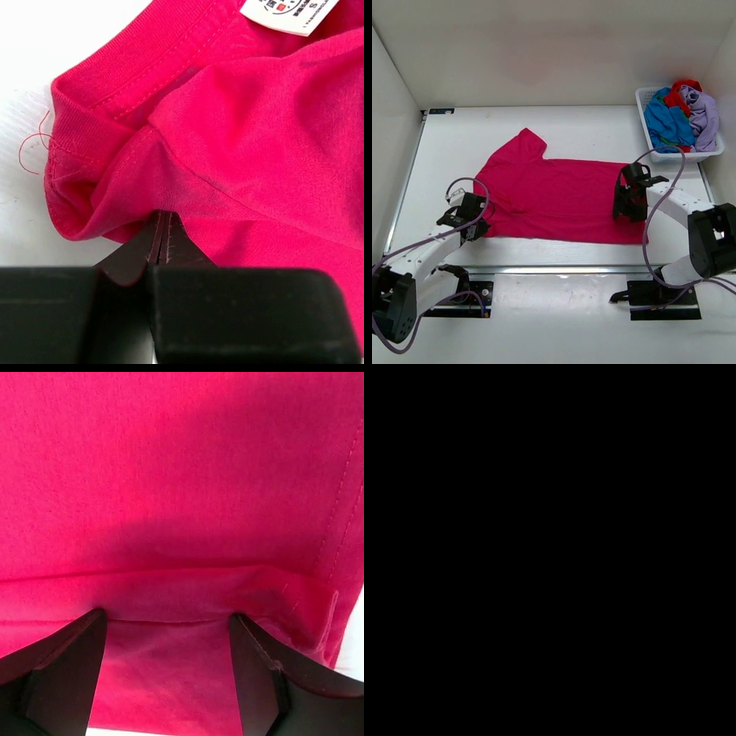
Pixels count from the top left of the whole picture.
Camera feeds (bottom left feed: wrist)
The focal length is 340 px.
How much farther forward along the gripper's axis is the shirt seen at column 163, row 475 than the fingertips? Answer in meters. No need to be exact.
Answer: 0.02 m from the fingertips.
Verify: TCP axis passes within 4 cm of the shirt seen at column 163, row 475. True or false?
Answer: False
